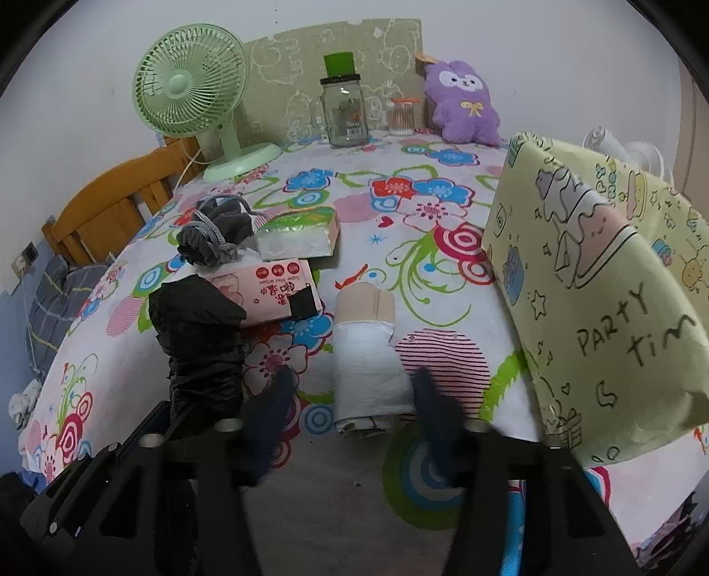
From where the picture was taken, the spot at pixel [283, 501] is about 9.9 cm away.
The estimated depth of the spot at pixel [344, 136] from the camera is 41.9 cm.
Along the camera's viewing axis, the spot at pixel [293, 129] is 52.8 cm out.
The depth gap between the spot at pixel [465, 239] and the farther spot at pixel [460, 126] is 17.8 cm.
